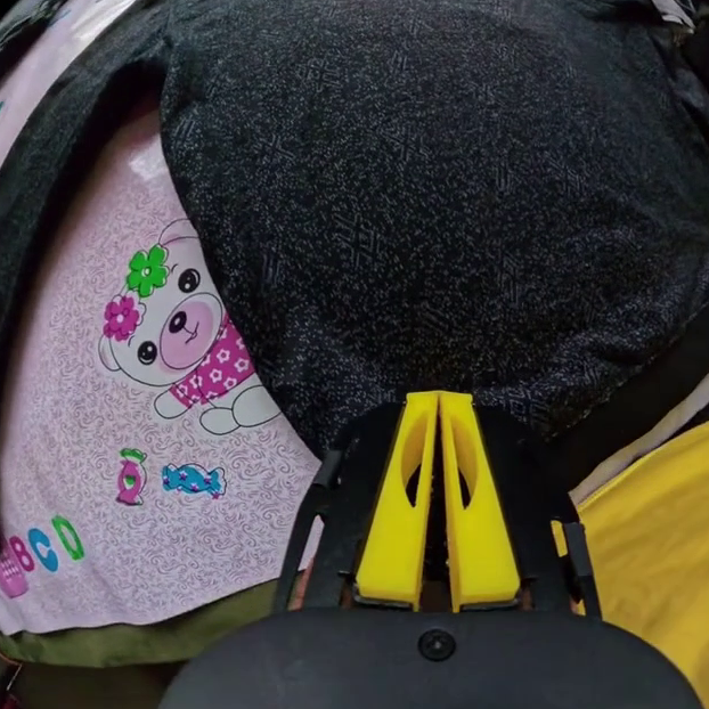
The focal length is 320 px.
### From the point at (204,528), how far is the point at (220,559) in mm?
That's roughly 27 mm.

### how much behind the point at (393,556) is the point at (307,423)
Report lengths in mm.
I'd say 127 mm.

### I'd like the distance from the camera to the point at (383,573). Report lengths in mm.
Roughly 59 mm.

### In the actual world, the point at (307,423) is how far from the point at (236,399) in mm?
I'd say 52 mm.

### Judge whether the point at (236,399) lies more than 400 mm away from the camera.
no

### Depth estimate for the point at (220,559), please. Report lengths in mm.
Roughly 203 mm from the viewpoint.

